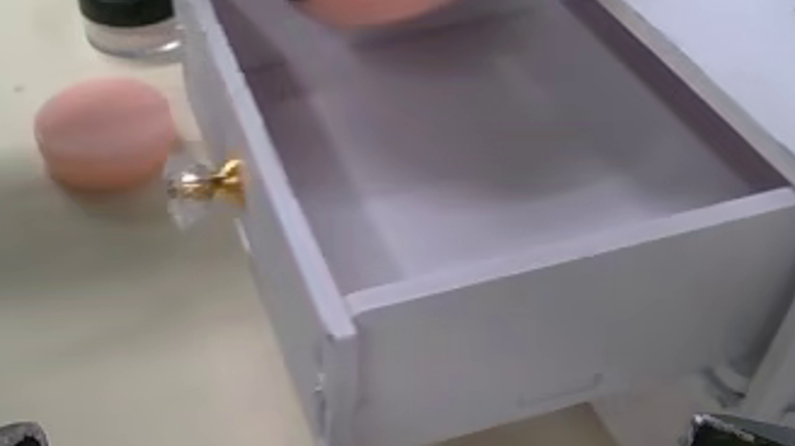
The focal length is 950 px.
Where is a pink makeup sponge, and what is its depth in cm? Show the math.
Position in the image: (107, 129)
Edge pixels: (42, 152), (173, 119)
Size in pixels = √((173 − 42)² + (152 − 119)²) = 135 px
Real size ≈ 5.1 cm
Depth = focal length × real size ÷ size in pixels = 950 × 5.1 ÷ 135 = 35.9 cm
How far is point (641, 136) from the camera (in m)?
0.239
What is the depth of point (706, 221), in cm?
17.1
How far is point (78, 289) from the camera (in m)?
0.322
